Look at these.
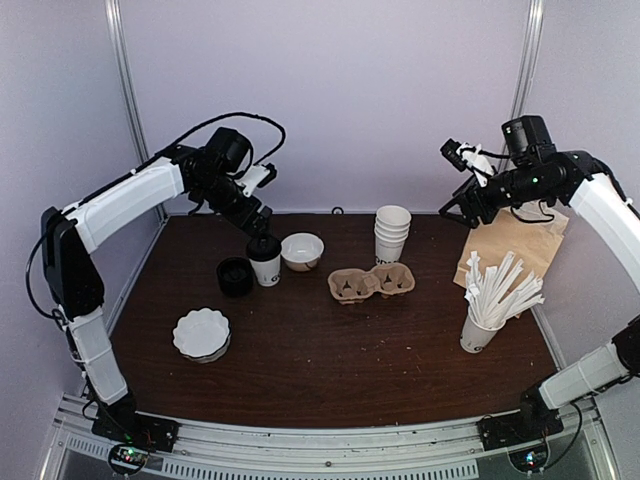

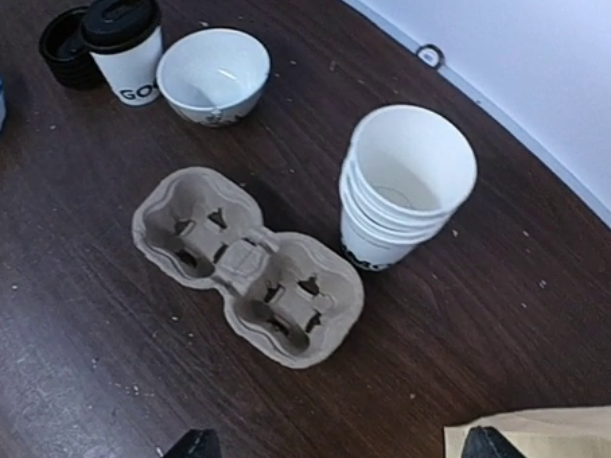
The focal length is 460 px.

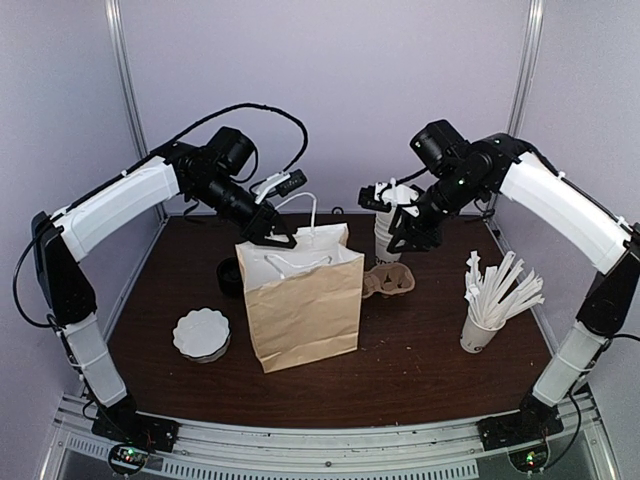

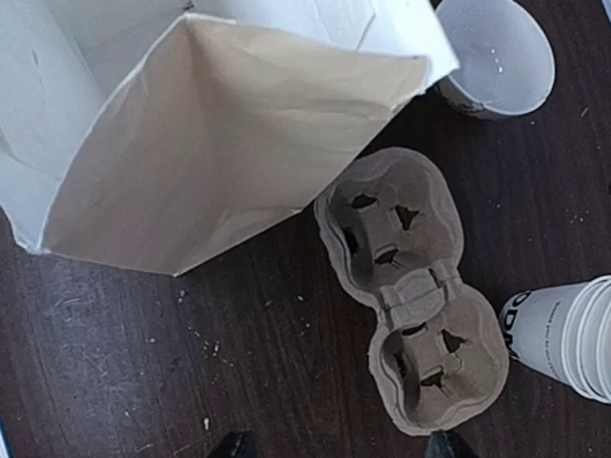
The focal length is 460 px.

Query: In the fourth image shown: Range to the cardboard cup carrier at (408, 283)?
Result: Roughly 319 mm
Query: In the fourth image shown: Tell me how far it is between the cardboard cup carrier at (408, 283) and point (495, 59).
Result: Roughly 222 mm
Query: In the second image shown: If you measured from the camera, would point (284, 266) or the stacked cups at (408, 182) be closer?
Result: The stacked cups at (408, 182)
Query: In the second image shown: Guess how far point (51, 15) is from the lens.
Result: Roughly 558 mm
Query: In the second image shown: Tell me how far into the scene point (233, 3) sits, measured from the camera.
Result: Roughly 574 mm
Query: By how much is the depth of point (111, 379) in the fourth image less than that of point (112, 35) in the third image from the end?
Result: 64 mm
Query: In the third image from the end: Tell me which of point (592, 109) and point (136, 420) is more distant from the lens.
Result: Point (592, 109)
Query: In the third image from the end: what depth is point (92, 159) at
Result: Roughly 469 mm
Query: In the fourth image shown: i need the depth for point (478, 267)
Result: Roughly 371 mm
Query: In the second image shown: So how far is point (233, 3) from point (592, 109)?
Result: Roughly 483 mm
